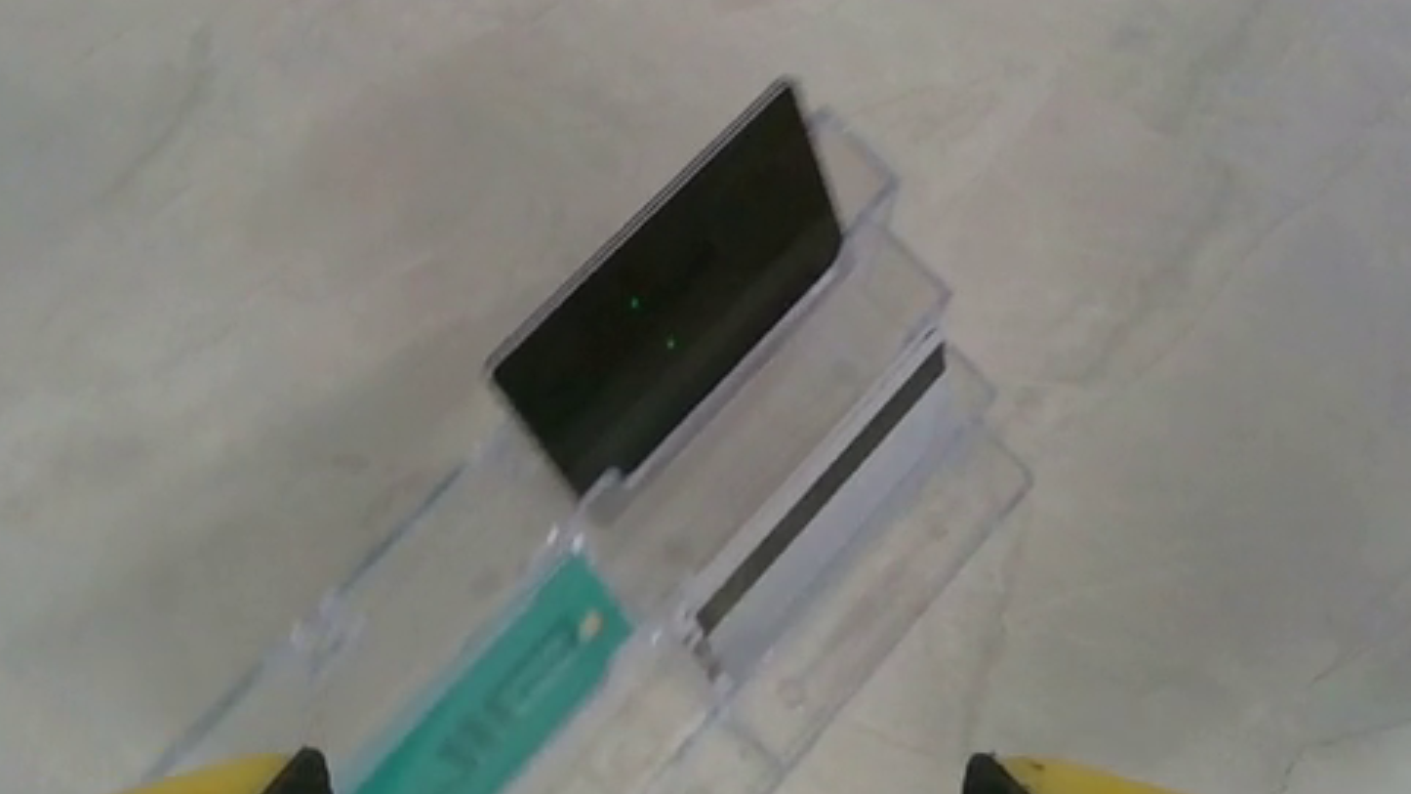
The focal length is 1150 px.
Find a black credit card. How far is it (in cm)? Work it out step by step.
Position in the image: (665, 312)
Opposite edges: (537, 440), (814, 162)
Size in pixels = √((814 - 537)² + (440 - 162)²) = 392 px
Real size ≈ 8.1 cm
Depth = focal length × real size / size in pixels = 1150 × 8.1 / 392 = 23.8 cm
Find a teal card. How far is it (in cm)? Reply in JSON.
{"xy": [543, 669], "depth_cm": 22.5}
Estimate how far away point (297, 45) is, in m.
0.342
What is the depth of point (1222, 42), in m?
0.370
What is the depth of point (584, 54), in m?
0.350
